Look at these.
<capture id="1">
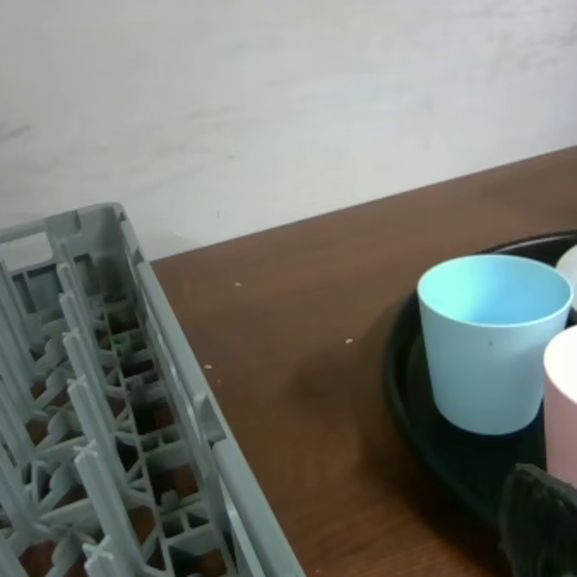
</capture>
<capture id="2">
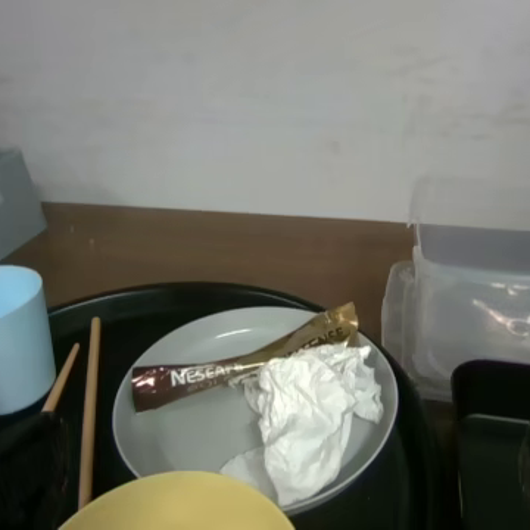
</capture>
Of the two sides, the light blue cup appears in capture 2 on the left.
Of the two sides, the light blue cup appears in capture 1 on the right.
